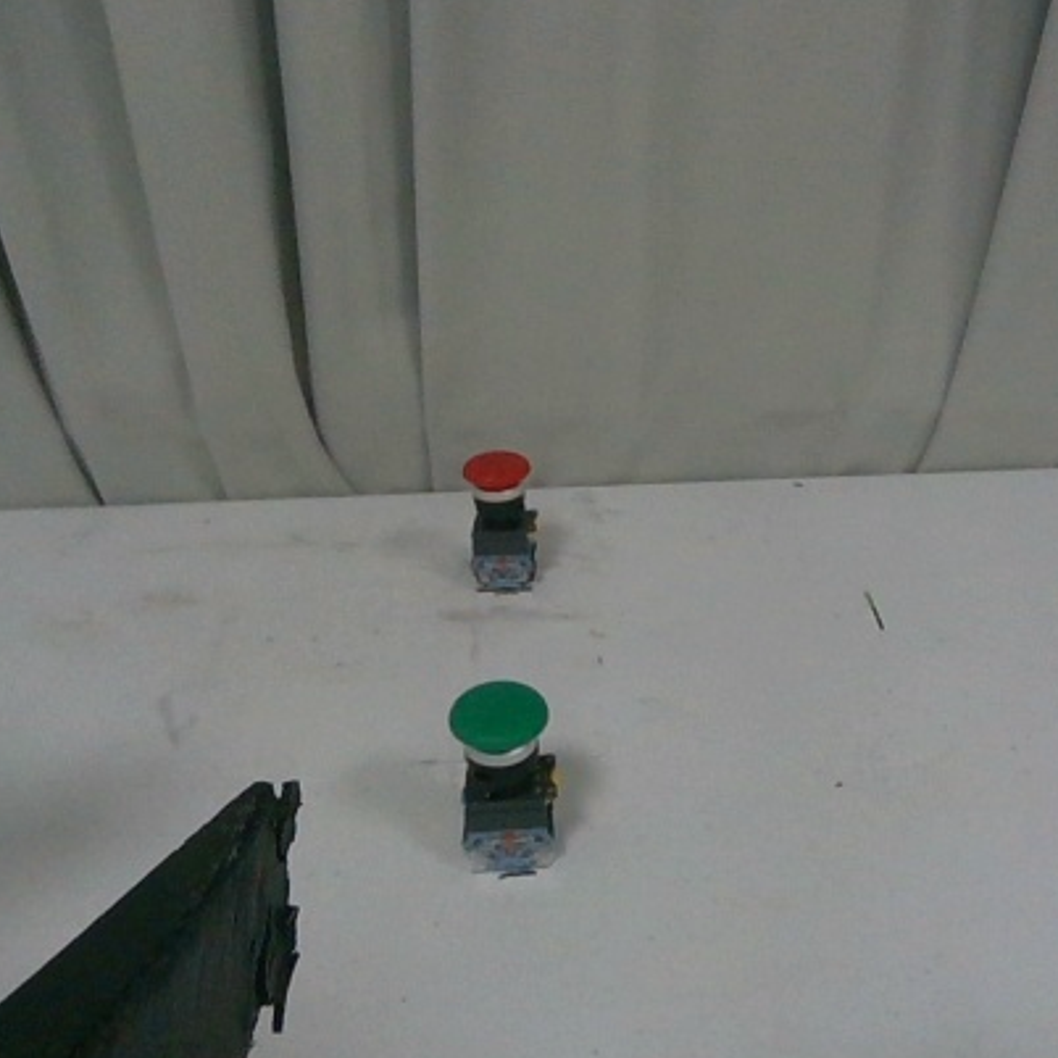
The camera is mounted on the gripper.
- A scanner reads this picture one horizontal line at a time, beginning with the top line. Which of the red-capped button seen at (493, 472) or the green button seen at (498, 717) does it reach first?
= the red-capped button
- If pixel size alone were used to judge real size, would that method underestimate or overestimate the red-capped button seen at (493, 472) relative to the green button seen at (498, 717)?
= underestimate
